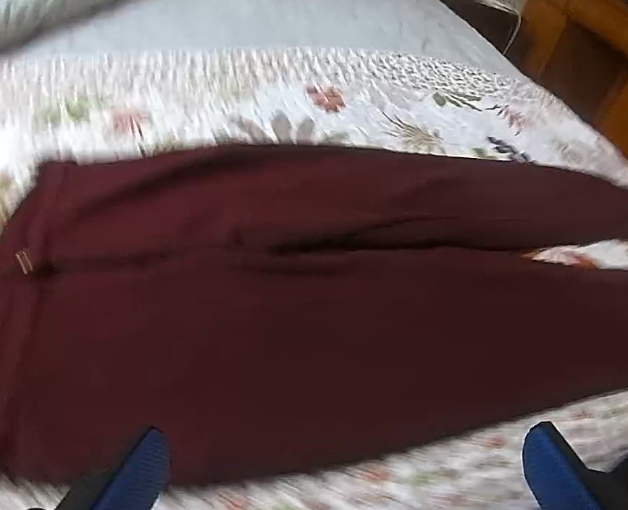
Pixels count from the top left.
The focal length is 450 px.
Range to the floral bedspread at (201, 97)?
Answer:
57.9 cm
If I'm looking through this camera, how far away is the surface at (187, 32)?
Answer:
77.0 cm
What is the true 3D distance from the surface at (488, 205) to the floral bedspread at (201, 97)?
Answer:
40.1 cm
